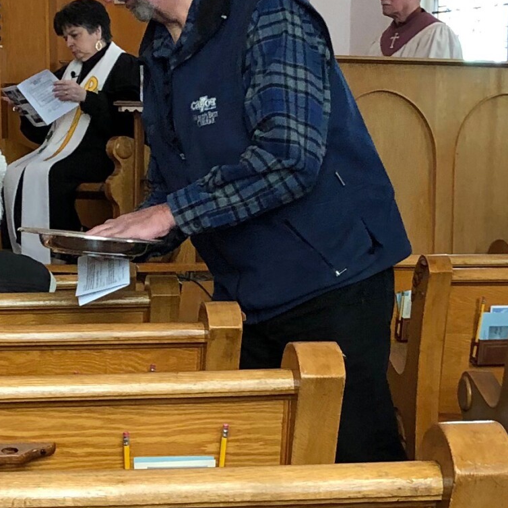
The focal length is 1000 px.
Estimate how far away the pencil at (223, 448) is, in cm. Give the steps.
Opposite edges: (226, 424), (221, 467)
Real span parallel to the image plane ~ 6.1 cm
Apparent span = sqrt((226 - 221)**2 + (467 - 424)**2) = 43 px
Depth = focal length * real span / apparent span = 1000 * 6.1 / 43 = 141.9 cm
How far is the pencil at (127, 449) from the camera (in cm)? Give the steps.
Opposite edges: (125, 432), (127, 470)
Real span parallel to the image plane ~ 5.1 cm
Apparent span = sqrt((127 - 125)**2 + (470 - 432)**2) = 38 px
Depth = focal length * real span / apparent span = 1000 * 5.1 / 38 = 134.2 cm
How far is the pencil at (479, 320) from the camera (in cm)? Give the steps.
Opposite edges: (484, 299), (475, 341)
Real span parallel to the image plane ~ 10.1 cm
Apparent span = sqrt((484 - 475)**2 + (341 - 299)**2) = 43 px
Depth = focal length * real span / apparent span = 1000 * 10.1 / 43 = 234.9 cm
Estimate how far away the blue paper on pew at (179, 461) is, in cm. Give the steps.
Opposite edges: (132, 463), (216, 461)
Real span parallel to the image plane ~ 11.0 cm
Apparent span = sqrt((216 - 132)**2 + (463 - 461)**2) = 84 px
Depth = focal length * real span / apparent span = 1000 * 11.0 / 84 = 131.0 cm
